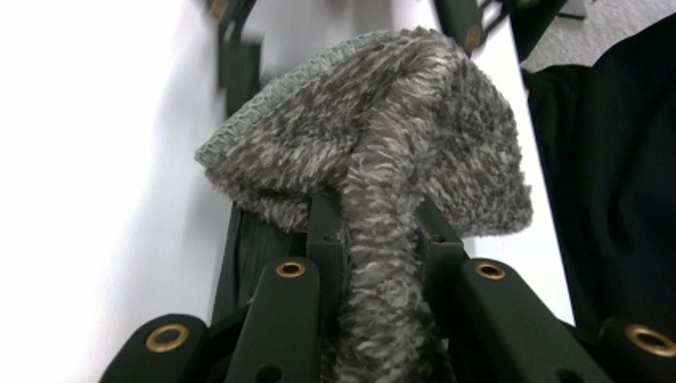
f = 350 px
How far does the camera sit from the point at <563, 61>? It's roughly 108.0 cm from the lens.
